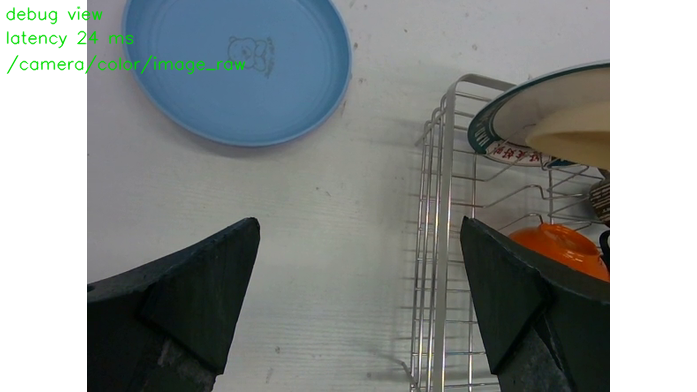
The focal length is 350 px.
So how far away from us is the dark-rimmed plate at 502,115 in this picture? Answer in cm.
31.3 cm, roughly.
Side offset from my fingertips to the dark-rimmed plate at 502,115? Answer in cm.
12.5 cm right, more or less.
